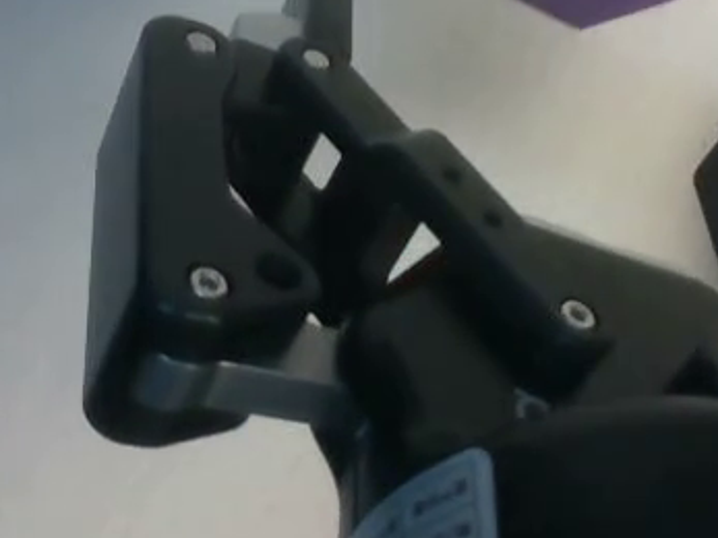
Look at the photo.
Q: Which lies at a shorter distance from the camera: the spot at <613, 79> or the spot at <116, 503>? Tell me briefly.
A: the spot at <613, 79>
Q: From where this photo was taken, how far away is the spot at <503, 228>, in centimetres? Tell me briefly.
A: The spot at <503, 228> sits about 15 centimeters away.
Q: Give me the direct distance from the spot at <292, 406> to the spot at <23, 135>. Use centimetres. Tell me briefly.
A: Somewhere around 17 centimeters.
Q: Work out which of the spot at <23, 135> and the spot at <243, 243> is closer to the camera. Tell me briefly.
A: That would be the spot at <243, 243>.
